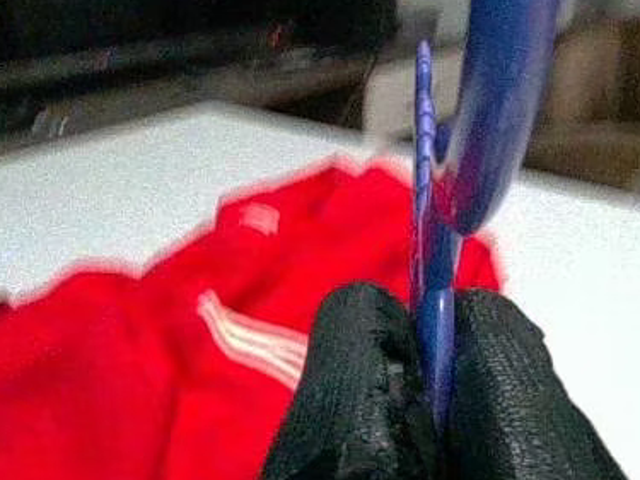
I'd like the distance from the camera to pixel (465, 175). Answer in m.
0.059 m
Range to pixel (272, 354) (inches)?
12.3 in
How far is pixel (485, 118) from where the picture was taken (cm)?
5.6 cm
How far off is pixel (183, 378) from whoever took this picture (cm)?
29.0 cm
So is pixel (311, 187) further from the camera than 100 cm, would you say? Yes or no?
no
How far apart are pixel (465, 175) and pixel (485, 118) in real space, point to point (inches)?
0.2 in
